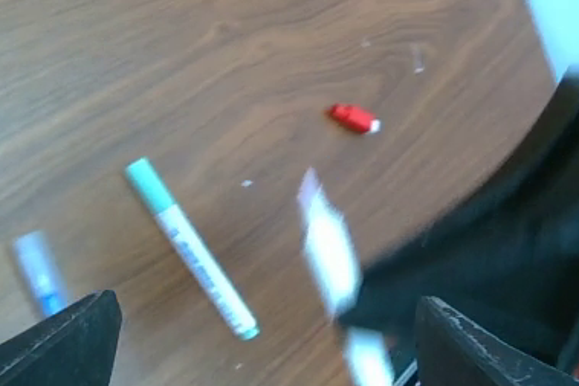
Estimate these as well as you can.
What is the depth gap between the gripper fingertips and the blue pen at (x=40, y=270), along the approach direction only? 8.7 centimetres
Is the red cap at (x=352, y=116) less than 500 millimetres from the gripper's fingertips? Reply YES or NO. YES
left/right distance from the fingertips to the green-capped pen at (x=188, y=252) 5.2 centimetres left
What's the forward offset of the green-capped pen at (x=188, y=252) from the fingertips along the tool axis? 12.5 centimetres
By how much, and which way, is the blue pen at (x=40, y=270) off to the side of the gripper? 11.4 centimetres left
